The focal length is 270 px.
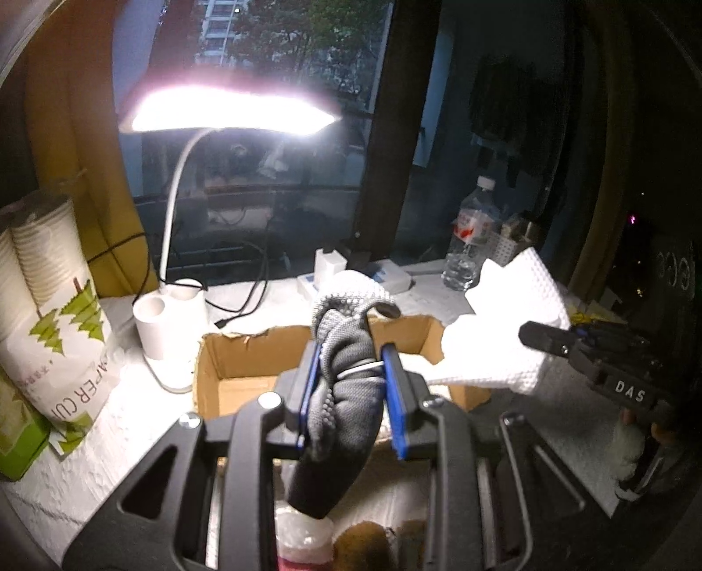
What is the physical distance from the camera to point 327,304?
123 mm

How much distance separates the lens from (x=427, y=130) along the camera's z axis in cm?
51.7

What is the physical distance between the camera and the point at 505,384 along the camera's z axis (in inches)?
6.34

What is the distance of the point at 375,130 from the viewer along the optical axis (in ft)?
1.505

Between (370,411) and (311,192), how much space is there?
45.0cm

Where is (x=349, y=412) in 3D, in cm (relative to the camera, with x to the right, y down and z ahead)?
(0.0, 4.9, 9.5)

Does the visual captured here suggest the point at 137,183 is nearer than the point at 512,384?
No

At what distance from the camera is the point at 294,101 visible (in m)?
0.119

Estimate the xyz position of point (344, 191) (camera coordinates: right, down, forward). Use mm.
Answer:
(-10, -183, 517)

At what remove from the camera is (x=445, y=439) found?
0.063m

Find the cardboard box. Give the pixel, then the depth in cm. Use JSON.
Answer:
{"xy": [245, 365], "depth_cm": 25.4}

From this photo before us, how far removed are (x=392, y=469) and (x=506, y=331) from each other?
162 mm

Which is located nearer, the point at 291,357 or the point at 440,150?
the point at 291,357

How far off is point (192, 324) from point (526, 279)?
0.329 meters

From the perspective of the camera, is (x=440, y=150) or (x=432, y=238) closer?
(x=440, y=150)

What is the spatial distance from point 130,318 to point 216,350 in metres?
0.192

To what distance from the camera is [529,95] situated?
1.870 ft

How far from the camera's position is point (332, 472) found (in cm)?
8.7
